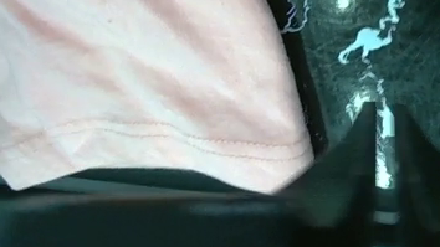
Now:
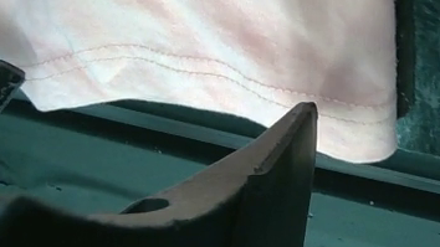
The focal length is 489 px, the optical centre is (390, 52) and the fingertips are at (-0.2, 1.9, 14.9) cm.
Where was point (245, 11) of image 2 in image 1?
[178, 80]
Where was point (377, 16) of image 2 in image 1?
[276, 73]
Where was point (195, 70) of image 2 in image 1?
[146, 133]
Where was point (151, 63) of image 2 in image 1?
[109, 132]
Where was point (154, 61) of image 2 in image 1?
[112, 130]
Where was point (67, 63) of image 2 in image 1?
[40, 141]
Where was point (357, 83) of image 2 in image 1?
[271, 127]
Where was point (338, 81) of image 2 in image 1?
[257, 127]
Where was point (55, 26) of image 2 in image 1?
[28, 110]
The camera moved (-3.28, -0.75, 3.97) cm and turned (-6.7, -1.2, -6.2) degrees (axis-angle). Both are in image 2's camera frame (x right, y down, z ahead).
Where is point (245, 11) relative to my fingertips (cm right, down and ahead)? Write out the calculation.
Match in image 1: (178, 80)
Lens distortion: small
Corrected for the turn = (178, 80) rotated by (6.7, 1.2, 6.2) degrees = (191, 0)
Parallax in x = 191 - 245 = -54 px
Pixels from centre = 191 - 390 = -199 px
Depth = (focal length * move right - pixels from centre * move ahead) / parallax = (489 * (-3.28) - (-199) * 3.97) / (-54) = (-1603.92 - (-790.03)) / (-54) = -813.89 / (-54) = 15.1 cm
Right of the camera = (x - centre x) * depth / focal length = (245 - 390) * 15.1 / 489 = -4.5 cm
Down from the camera = (y - centre y) * depth / focal length = (11 - 52) * 15.1 / 489 = -1.3 cm
Offset = (right, down, depth) - fingertips = (-4.5, -1.3, 15.1) - (-0.2, 1.9, 14.9) = (-4.3, -3.2, 0.2) cm
If I closed now, would that point be between the fingertips? no
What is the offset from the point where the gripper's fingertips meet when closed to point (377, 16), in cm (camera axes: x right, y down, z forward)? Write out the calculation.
Match in image 1: (276, 73)
Lens distortion: small
Corrected for the turn = (276, 73) rotated by (6.7, 1.2, 6.2) degrees = (288, 4)
Parallax in x = 288 - 377 = -89 px
Pixels from centre = 288 - 390 = -102 px
Depth = (focal length * move right - pixels from centre * move ahead) / parallax = (489 * (-3.28) - (-102) * 3.97) / (-89) = (-1603.92 - (-404.94)) / (-89) = -1198.98 / (-89) = 13.5 cm
Right of the camera = (x - centre x) * depth / focal length = (377 - 390) * 13.5 / 489 = -0.4 cm
Down from the camera = (y - centre y) * depth / focal length = (16 - 52) * 13.5 / 489 = -1.0 cm
Offset = (right, down, depth) - fingertips = (-0.4, -1.0, 13.5) - (-0.2, 1.9, 14.9) = (-0.2, -2.9, -1.4) cm
If I closed now, would that point be between the fingertips? no
